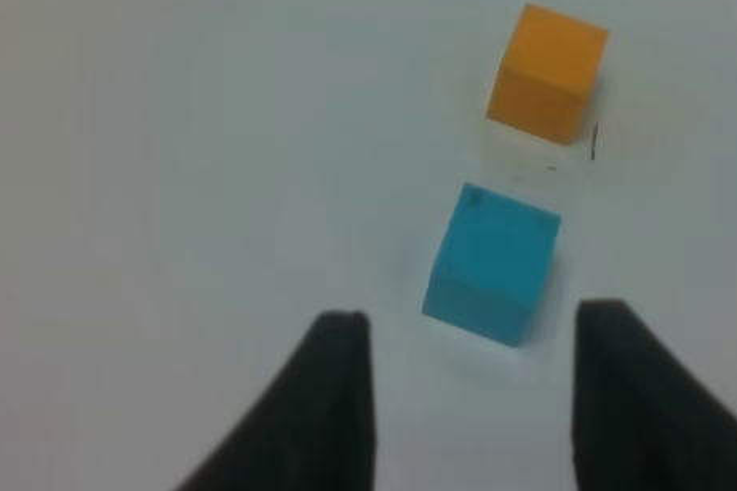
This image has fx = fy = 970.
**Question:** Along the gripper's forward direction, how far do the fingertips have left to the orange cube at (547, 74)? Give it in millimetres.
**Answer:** 290 mm

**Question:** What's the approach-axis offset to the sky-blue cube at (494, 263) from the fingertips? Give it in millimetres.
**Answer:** 210 mm

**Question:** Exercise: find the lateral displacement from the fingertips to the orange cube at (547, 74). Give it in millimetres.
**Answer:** 56 mm right

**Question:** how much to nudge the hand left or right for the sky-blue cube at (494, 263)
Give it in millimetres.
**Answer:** 27 mm right

